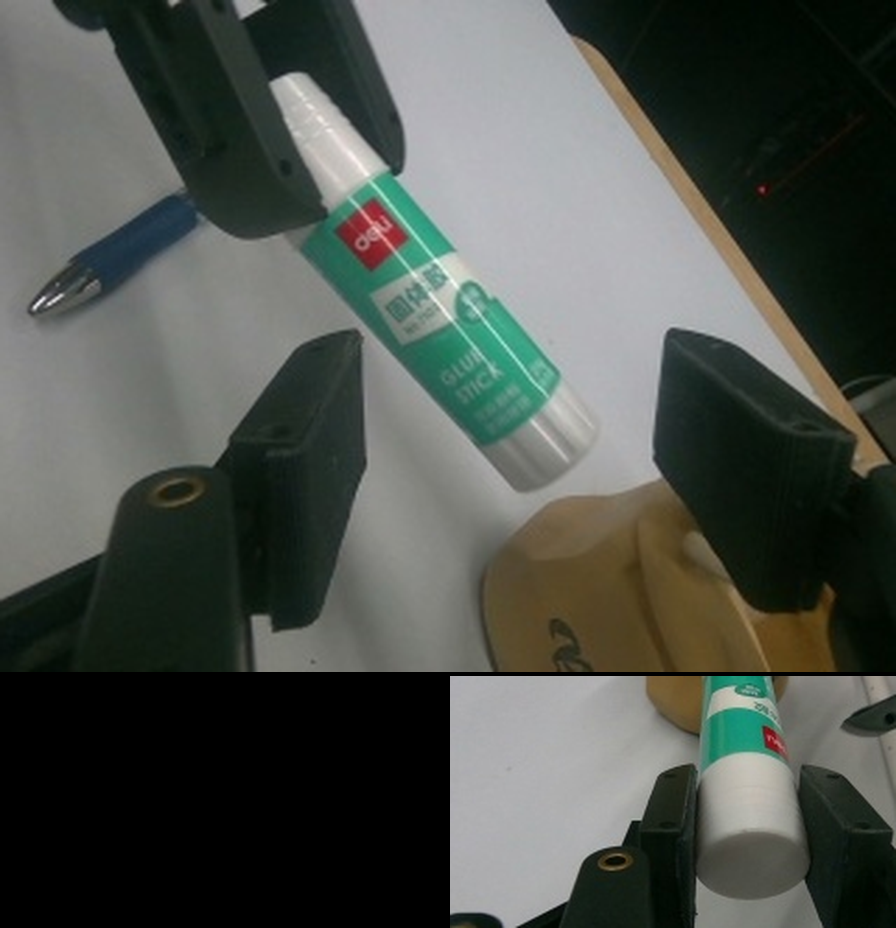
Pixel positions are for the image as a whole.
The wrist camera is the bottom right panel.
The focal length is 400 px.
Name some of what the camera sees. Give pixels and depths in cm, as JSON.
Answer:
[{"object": "white stick", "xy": [891, 747], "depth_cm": 19.1}]

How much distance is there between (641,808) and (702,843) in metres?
0.114

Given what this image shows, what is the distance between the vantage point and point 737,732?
95 mm

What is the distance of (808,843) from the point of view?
8.0 cm

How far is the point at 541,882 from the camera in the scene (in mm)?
173

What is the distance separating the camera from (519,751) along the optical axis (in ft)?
0.728

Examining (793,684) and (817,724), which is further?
(793,684)

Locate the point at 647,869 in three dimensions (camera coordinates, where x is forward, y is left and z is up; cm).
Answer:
(6.5, 0.4, -1.1)

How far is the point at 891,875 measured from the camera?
6.1cm

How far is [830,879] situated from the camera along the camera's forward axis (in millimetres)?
70

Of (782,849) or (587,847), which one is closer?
(782,849)

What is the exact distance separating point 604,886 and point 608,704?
193 mm

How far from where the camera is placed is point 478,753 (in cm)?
22.4

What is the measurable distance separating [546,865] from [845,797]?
0.138 m

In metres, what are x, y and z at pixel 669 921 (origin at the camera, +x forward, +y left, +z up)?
(0.073, 0.001, -0.022)

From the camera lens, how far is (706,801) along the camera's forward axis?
8.5 cm

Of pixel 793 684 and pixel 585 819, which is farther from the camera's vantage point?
pixel 793 684

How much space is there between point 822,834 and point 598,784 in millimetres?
145
